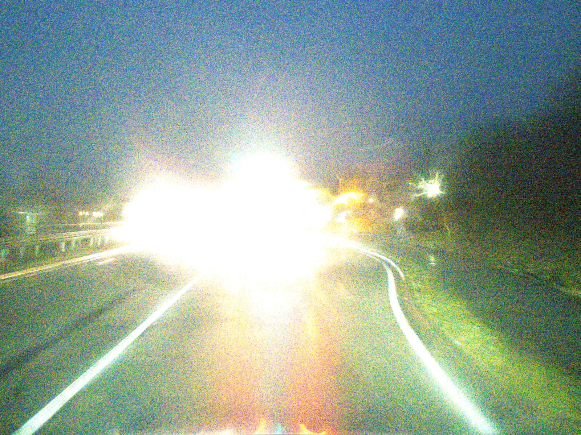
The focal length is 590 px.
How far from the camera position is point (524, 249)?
23105 mm

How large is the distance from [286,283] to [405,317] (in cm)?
375

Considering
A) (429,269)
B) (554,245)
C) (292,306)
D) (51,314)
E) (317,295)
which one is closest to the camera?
(51,314)

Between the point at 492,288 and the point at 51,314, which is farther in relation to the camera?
the point at 492,288

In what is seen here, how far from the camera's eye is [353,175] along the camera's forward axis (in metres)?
62.7

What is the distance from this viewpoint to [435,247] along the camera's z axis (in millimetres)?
34067

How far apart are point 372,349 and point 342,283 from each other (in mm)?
6442

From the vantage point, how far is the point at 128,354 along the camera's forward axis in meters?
6.79

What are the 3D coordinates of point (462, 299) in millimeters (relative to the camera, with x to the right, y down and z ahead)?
(3059, 1401, 10520)

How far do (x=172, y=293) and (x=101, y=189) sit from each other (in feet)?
85.1

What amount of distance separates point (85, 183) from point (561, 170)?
87.1 ft

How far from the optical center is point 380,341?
25.0 feet

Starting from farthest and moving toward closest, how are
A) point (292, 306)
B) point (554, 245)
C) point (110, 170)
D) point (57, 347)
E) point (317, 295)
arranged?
point (110, 170)
point (554, 245)
point (317, 295)
point (292, 306)
point (57, 347)

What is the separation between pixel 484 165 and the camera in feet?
149

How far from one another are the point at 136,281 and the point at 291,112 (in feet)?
164

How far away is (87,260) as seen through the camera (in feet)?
63.2

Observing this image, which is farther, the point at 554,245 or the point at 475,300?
the point at 554,245

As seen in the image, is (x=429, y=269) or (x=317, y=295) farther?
(x=429, y=269)

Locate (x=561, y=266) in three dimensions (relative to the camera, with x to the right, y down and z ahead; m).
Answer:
(8.03, 1.40, 17.55)

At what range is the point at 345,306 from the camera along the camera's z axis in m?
10.4

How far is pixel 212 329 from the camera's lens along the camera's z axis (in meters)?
8.08

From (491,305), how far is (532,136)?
19.8 m

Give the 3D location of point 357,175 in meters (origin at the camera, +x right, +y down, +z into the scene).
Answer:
(7.11, -4.23, 62.69)
